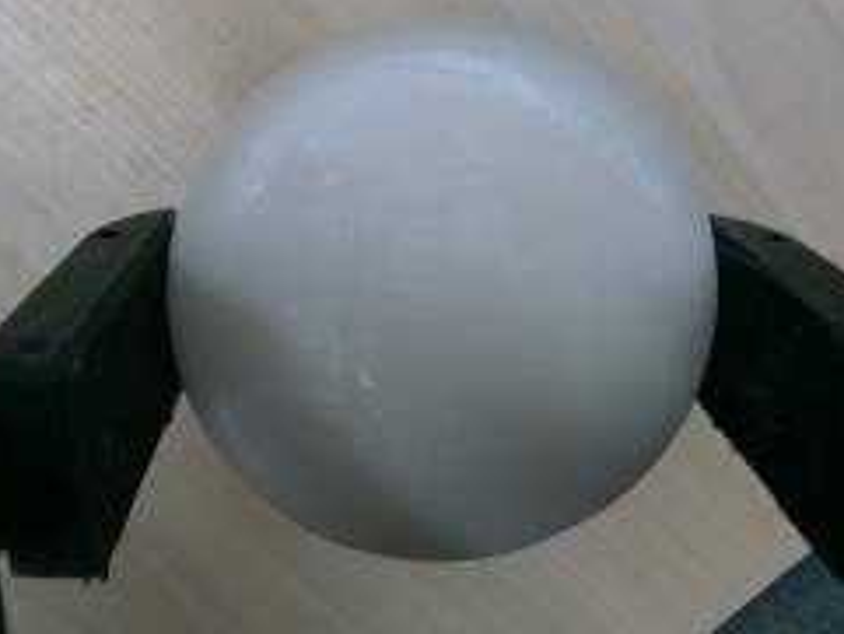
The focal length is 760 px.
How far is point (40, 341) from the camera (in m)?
0.066
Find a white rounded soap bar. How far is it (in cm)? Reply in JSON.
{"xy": [443, 292], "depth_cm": 7.4}
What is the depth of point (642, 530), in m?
0.185
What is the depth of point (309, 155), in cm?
7.4
